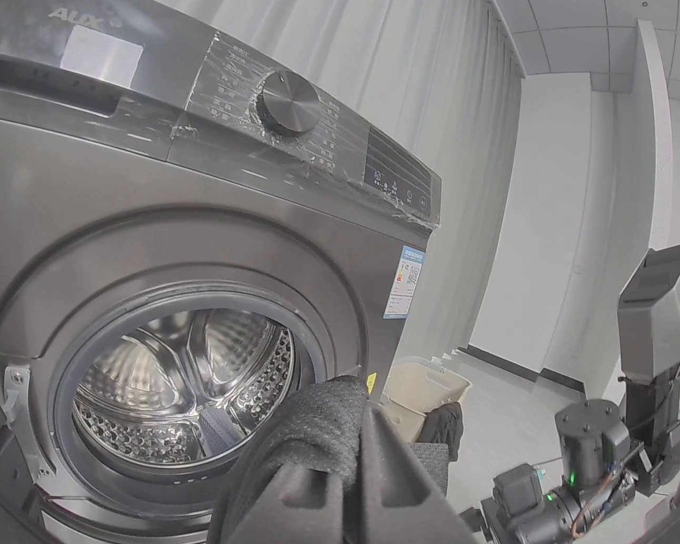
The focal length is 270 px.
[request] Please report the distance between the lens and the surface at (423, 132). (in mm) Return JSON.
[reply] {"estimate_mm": 1175}
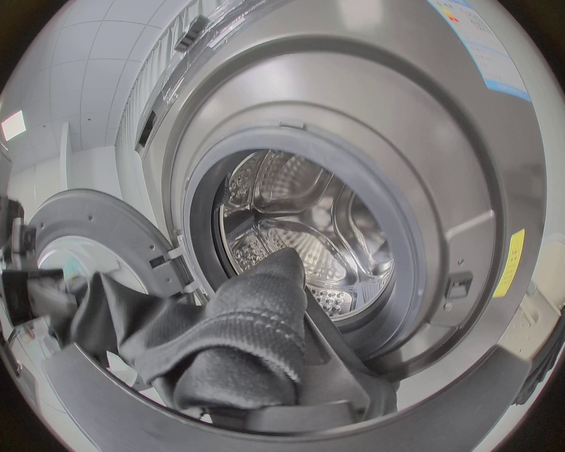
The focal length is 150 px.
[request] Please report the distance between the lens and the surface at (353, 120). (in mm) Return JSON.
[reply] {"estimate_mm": 84}
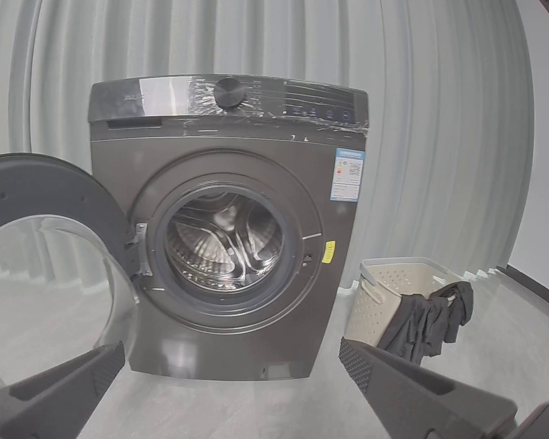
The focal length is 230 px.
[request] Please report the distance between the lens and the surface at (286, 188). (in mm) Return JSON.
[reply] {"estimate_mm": 484}
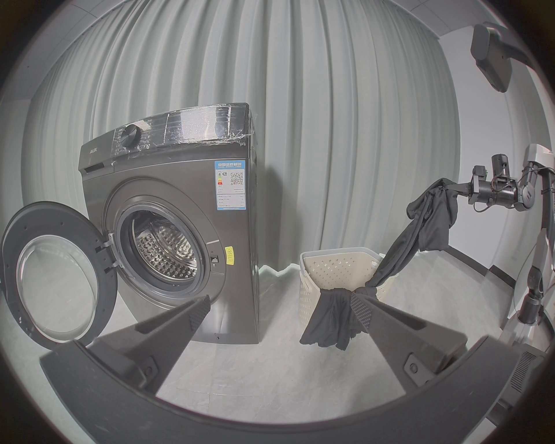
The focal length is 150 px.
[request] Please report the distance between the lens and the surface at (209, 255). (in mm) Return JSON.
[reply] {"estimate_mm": 379}
